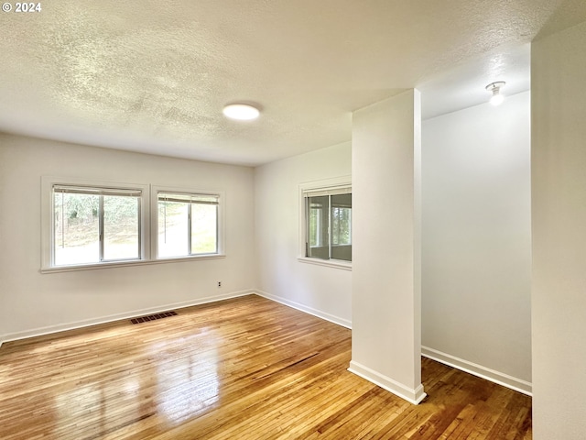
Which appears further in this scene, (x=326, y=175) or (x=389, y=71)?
(x=326, y=175)

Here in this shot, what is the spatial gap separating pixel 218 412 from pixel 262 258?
343cm

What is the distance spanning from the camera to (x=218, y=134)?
343 centimetres

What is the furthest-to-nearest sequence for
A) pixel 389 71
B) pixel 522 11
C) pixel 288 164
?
pixel 288 164 → pixel 389 71 → pixel 522 11

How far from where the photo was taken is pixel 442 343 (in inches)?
110

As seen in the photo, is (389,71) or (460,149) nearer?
(389,71)

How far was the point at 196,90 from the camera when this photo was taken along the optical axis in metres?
2.25

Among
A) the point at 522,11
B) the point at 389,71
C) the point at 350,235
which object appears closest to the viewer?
the point at 522,11

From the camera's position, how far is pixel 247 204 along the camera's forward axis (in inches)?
217

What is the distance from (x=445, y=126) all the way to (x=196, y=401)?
3.47 m

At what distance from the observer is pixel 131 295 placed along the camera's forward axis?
4191 millimetres

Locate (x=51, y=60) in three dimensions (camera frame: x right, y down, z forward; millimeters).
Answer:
(-1619, -1072, 1795)

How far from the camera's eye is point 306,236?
14.6ft

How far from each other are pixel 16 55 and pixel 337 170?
10.8 feet

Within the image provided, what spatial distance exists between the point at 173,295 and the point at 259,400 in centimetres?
298

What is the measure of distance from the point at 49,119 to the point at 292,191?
3.19 metres

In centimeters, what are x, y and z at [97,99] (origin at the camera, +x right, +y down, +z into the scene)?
(-176, -108, 240)

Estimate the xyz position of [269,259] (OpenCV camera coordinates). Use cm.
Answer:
(-45, 78, 521)

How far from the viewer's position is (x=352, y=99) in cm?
242

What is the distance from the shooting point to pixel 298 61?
6.05 feet

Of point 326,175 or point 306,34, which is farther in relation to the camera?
point 326,175

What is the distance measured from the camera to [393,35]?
1.58 metres

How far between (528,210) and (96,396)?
157 inches
